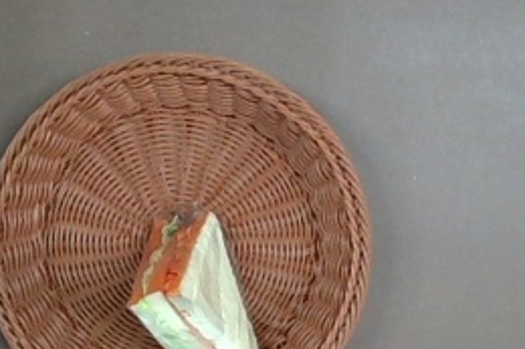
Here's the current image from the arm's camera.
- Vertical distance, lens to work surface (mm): 638
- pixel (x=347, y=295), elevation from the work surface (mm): 53
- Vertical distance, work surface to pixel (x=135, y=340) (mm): 15
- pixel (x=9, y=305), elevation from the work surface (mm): 46
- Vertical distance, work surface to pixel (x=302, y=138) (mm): 41
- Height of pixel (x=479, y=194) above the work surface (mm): 0
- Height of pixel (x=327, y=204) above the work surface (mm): 31
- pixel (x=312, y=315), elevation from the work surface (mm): 29
